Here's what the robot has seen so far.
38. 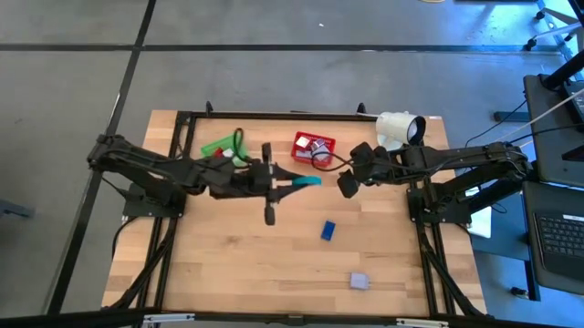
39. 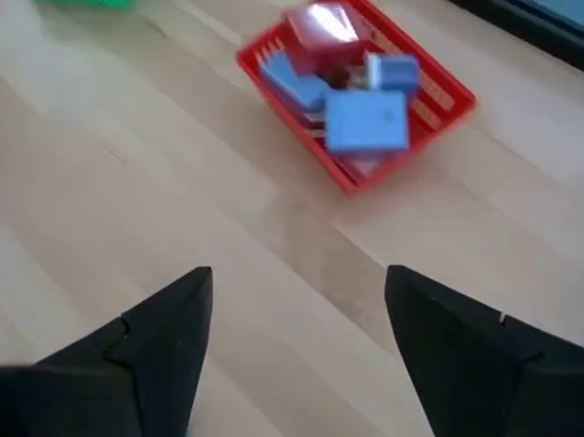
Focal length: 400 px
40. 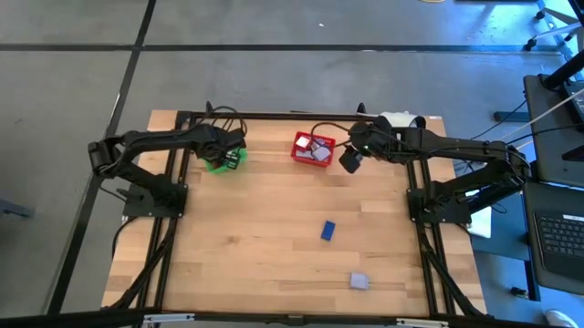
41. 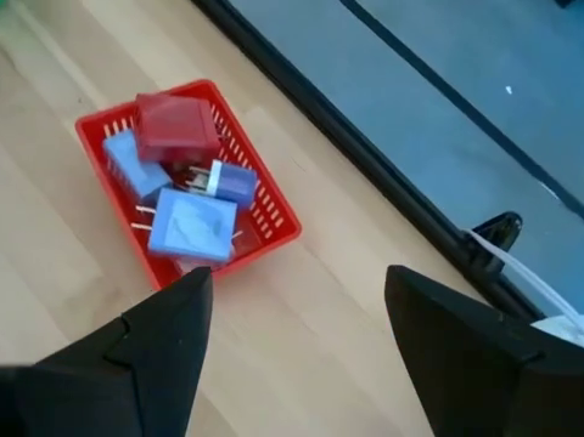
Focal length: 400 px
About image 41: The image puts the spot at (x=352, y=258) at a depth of 14.2 inches.
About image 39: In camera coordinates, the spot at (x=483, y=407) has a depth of 2.7 inches.
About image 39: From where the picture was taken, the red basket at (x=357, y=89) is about 12.0 inches away.
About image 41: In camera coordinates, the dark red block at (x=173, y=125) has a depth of 11.2 inches.
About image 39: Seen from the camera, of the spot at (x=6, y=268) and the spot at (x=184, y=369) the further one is the spot at (x=6, y=268).
